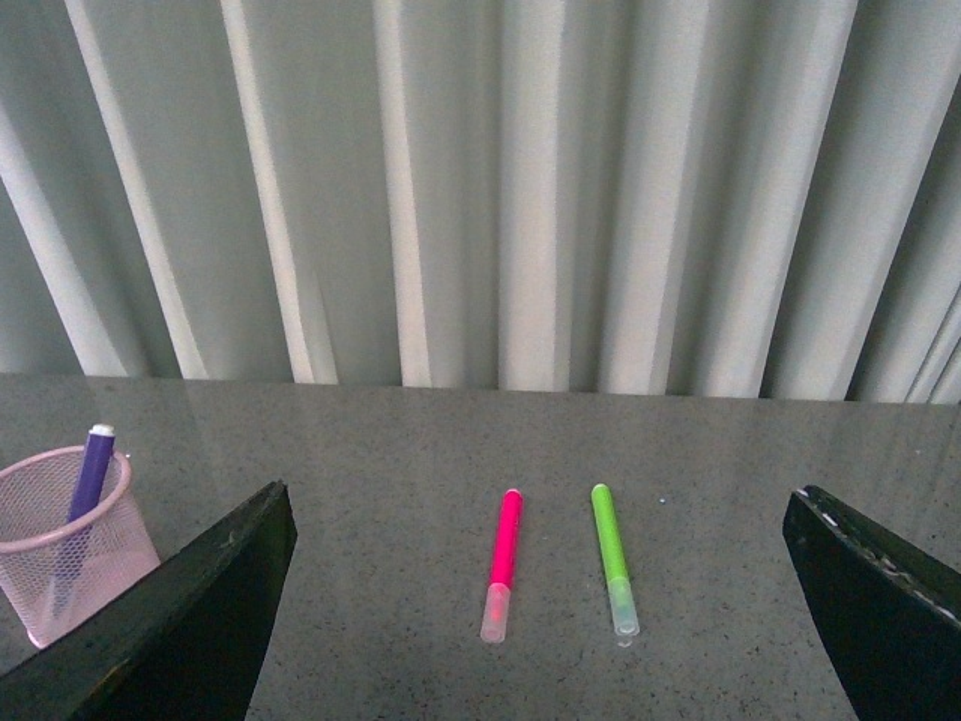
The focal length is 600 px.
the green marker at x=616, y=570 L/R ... right
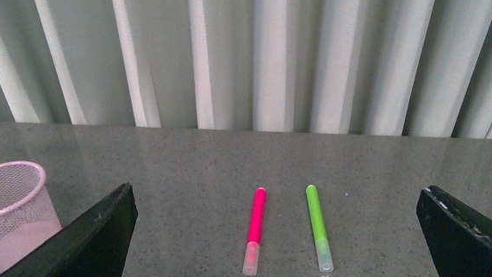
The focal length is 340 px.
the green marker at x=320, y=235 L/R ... right
